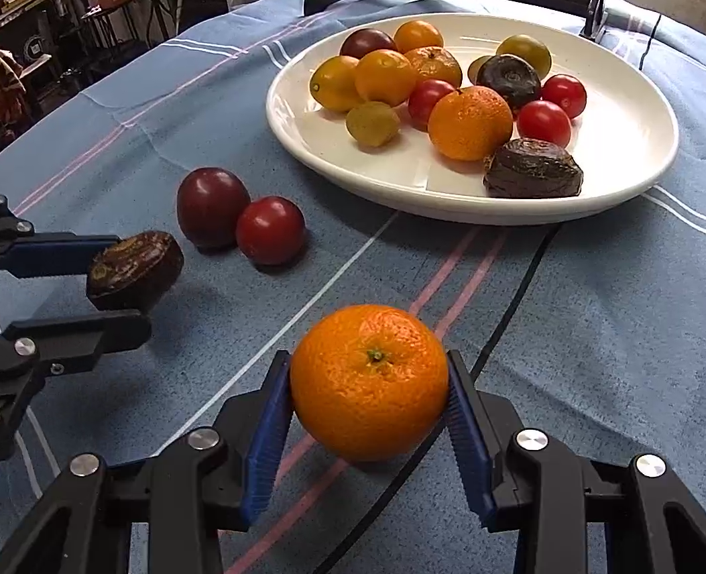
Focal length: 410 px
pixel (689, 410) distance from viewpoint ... 11.5cm
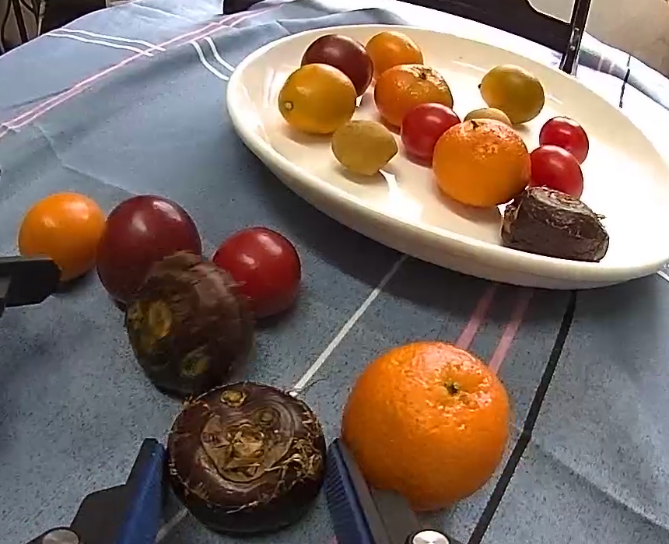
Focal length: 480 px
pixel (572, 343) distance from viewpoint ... 16.7cm
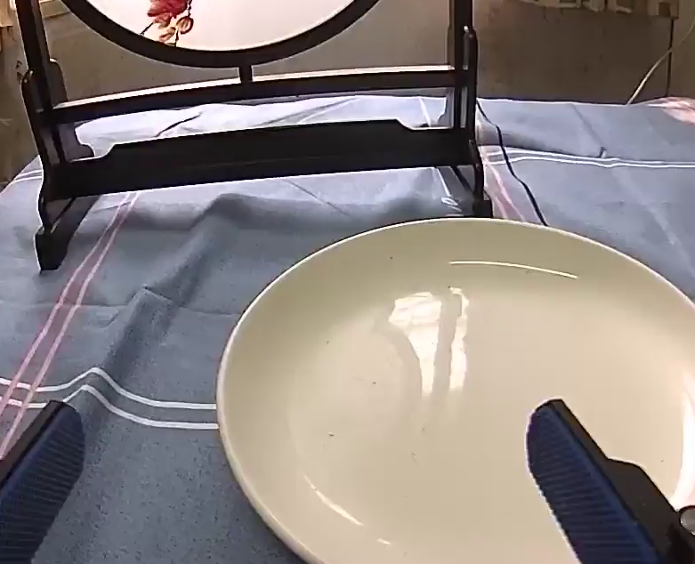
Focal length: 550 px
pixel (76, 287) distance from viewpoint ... 35.1cm
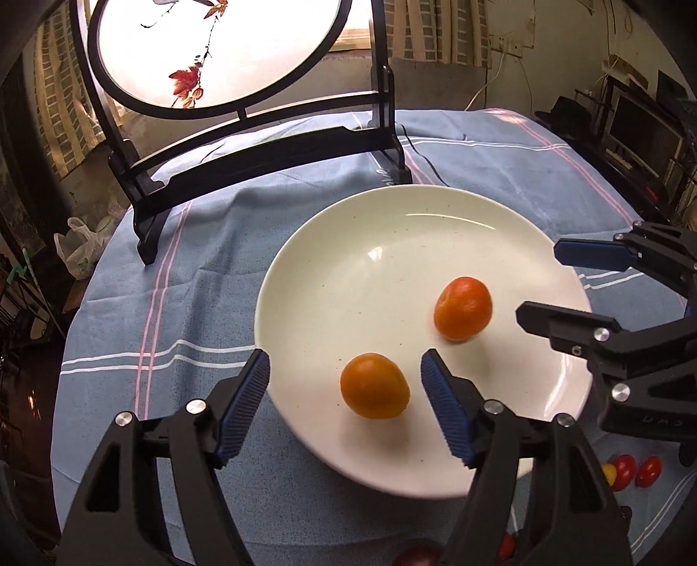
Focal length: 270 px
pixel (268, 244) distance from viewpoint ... 26.5cm
